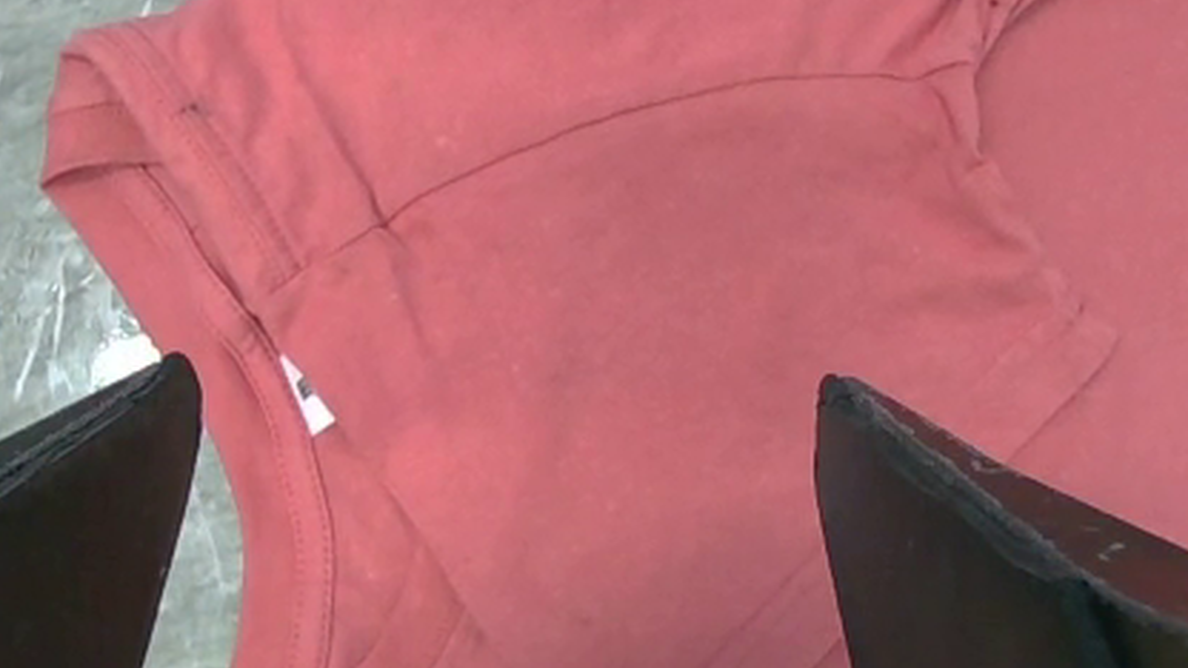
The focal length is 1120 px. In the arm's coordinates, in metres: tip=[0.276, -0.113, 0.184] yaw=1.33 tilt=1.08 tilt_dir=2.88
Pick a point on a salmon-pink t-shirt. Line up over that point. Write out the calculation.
Salmon-pink t-shirt: at (629, 158)
Spot straight below the gripper: (505, 447)
Error right in the image ≈ 0.034 m
Error up in the image ≈ 0.084 m
Image right, in the arm's axes = (cos(yaw), sin(yaw)) = (cos(1.33), sin(1.33)) = (0.238, 0.971)
Image up, in the arm's axes = (-sin(yaw), cos(yaw)) = (-0.971, 0.238)
Move = error right · image right + error up · image up = 0.034 · (0.238, 0.971) + 0.084 · (-0.971, 0.238) = (-0.073, 0.053) m
New position = tip + move = (0.276, -0.113) + (-0.073, 0.053) = (0.203, -0.060) m
Distance to move = √((-0.073)² + 0.053²) = 0.090 m
Lined up already (within 0.02 m)? 0.090 ≥ 0.02, so no
